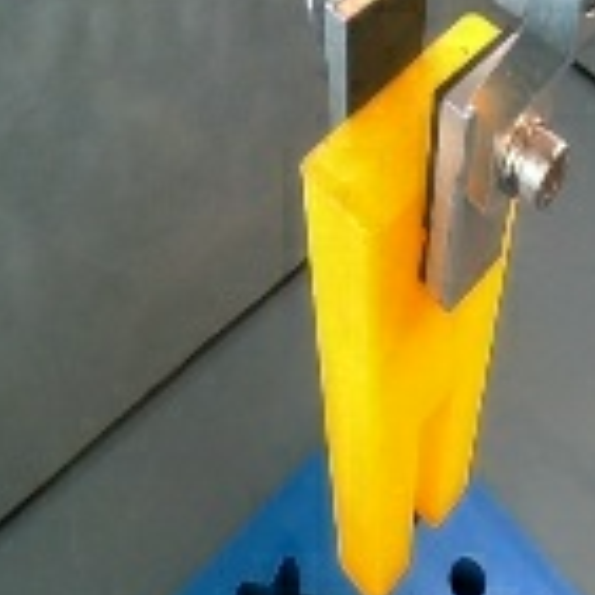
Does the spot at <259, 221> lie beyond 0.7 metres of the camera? no
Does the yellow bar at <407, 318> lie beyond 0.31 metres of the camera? no
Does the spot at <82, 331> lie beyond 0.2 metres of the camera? yes
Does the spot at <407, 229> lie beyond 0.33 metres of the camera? no
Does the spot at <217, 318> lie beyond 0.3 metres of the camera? yes
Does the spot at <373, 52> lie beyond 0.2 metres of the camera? no
